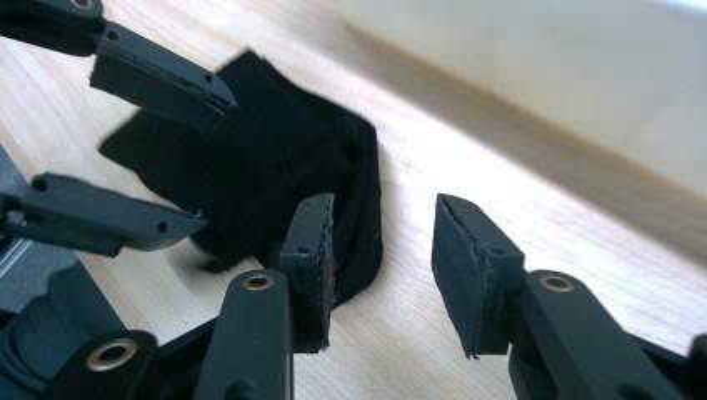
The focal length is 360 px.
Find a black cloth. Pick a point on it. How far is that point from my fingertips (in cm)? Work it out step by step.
Where the fingertips would meet: at (381, 220), depth ≈ 11.2 cm
Black cloth: at (290, 149), depth ≈ 17.2 cm
Forward = object depth - fingertip depth = 17.2 - 11.2 = 6.0 cm
Right of the fingertips ≈ -3.8 cm
Down from the fingertips ≈ -3.1 cm
Straight-line distance = √(forward² + right² + down²) = √(6.0² + (-3.8)² + (-3.1)²) = 7.7 cm
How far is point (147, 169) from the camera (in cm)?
17.9
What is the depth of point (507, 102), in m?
0.162
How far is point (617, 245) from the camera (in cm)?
13.4
